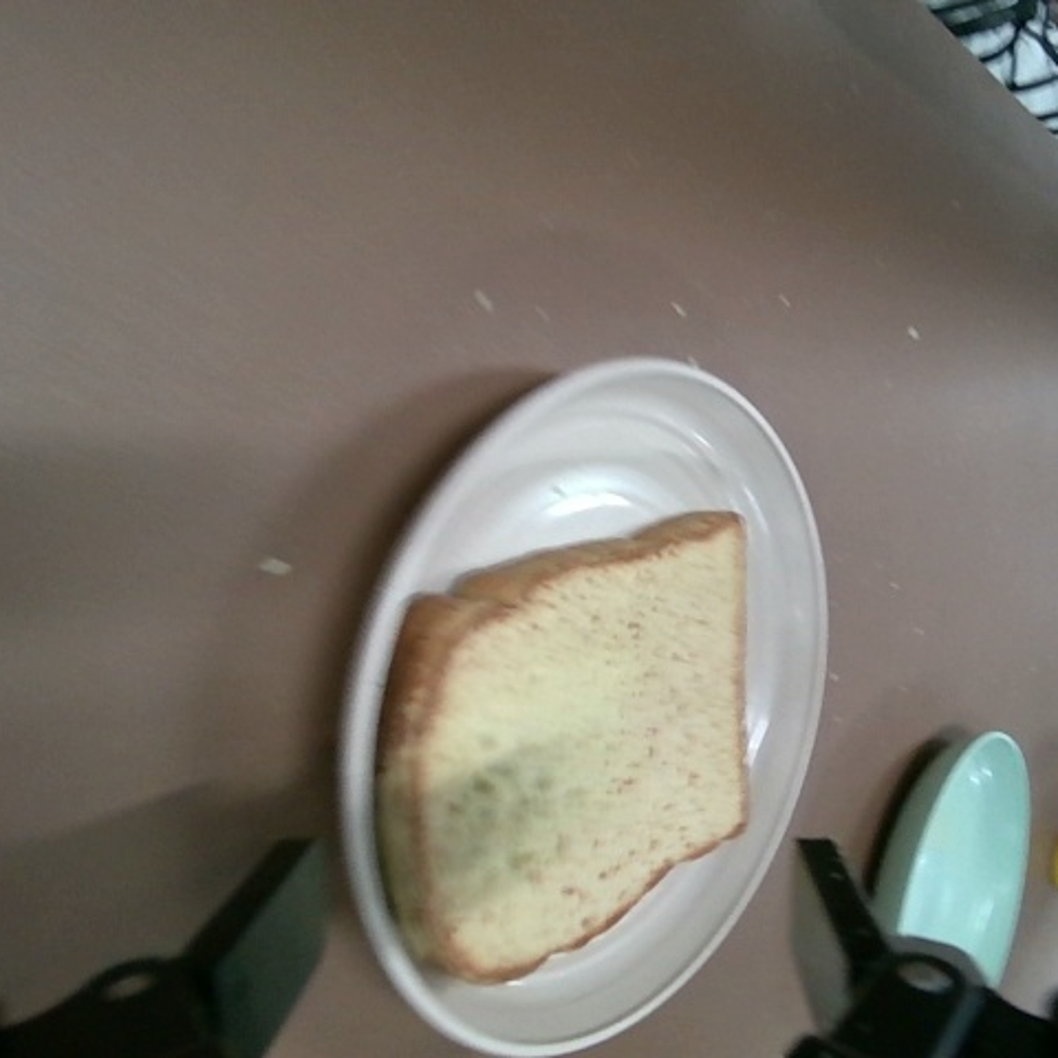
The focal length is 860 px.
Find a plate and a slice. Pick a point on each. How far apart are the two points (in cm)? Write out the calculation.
Plate: at (622, 446), depth ≈ 25.8 cm
Slice: at (558, 761), depth ≈ 24.5 cm
Gap across the image ≈ 9.3 cm
Depth gap = 25.8 - 24.5 = 1.3 cm
Straight-line distance = √(gap across the image² + depth gap²) = √(9.3² + 1.3²) = 9.4 cm
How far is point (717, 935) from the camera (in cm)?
29.8
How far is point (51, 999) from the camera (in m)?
0.168
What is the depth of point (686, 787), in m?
0.292
